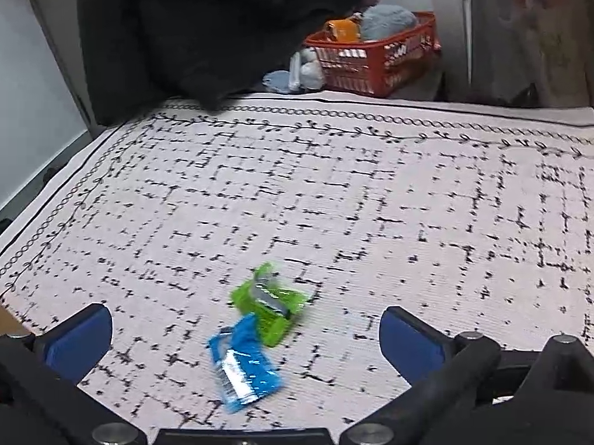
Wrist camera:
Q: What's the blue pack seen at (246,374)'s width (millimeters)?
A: 37 mm
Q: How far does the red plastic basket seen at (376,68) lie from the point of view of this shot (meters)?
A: 0.528 m
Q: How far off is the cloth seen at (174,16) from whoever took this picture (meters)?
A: 0.568 m
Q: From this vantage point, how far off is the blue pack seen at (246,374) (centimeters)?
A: 28.7 cm
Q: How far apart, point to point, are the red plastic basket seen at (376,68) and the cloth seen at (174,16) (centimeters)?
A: 28.5 cm
